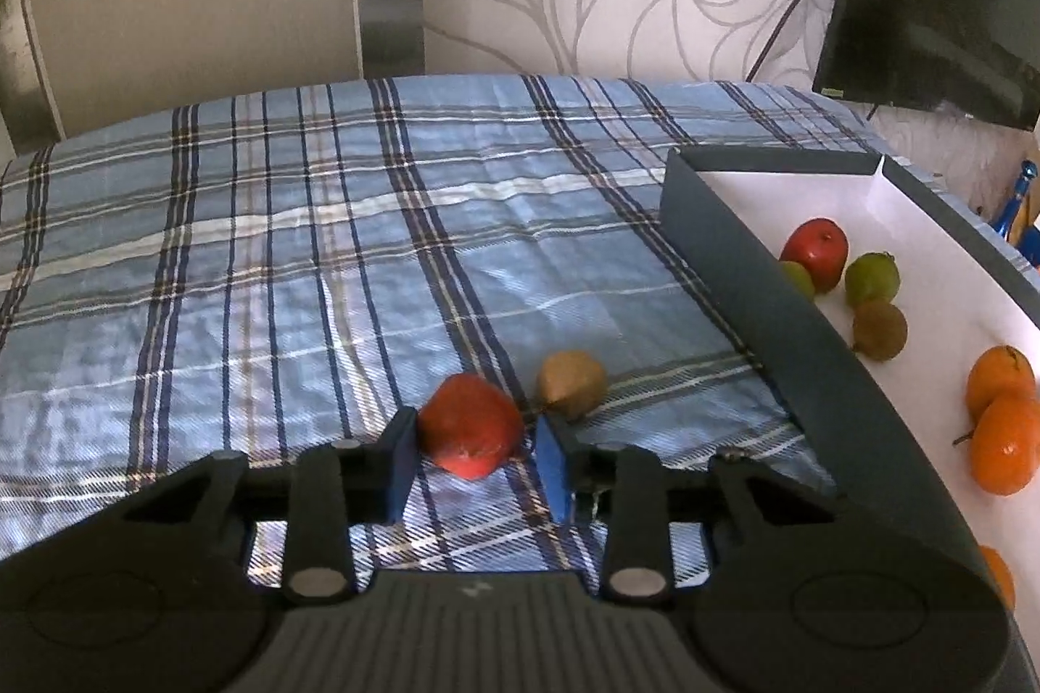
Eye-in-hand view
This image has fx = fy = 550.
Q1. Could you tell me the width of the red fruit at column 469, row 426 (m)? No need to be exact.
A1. 0.03m

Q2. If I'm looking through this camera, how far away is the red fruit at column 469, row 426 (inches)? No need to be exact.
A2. 5in

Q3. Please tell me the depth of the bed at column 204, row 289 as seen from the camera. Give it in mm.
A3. 221mm

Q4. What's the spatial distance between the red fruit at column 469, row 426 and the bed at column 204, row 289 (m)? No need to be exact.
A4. 0.15m

